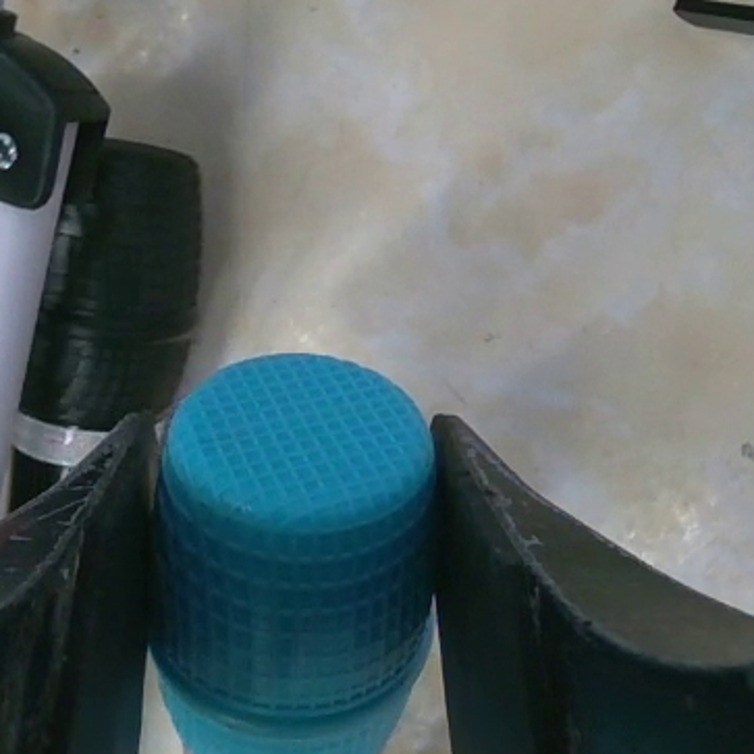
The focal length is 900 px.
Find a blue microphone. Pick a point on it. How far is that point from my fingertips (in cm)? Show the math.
Where the fingertips would meet: at (302, 433), depth ≈ 14.9 cm
Blue microphone: at (298, 468), depth ≈ 11.8 cm
Ahead = object depth - fingertip depth = 11.8 - 14.9 = -3.1 cm
Right of the fingertips ≈ 0.0 cm
Down from the fingertips ≈ 0.0 cm
Total distance = √(ahead² + right² + down²) = √((-3.1)² + 0.0² + 0.0²) = 3.1 cm
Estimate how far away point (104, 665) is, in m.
0.092
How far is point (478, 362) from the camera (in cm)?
21.5
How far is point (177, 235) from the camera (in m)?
0.197
